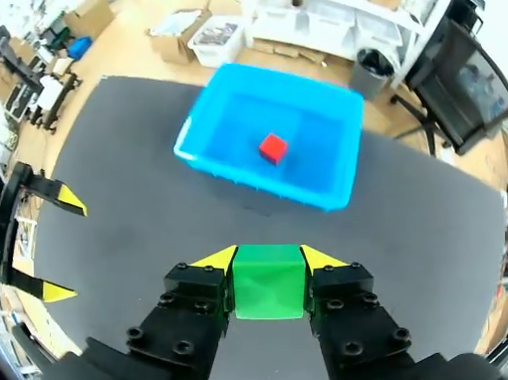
### If a photographer sorted just the red cube at (272, 148) and the green cube at (267, 284) into near and far layers, would the red cube at (272, 148) go in the foreground or the background?
The background.

### Of the statements the red cube at (272, 148) is nearer or the green cube at (267, 284) is nearer, regarding closeness to the lens, which one is an error?
The red cube is nearer.

### Would a line sliding down from the top of the photo reach the red cube at (272, 148) before the green cube at (267, 284)?
Yes.

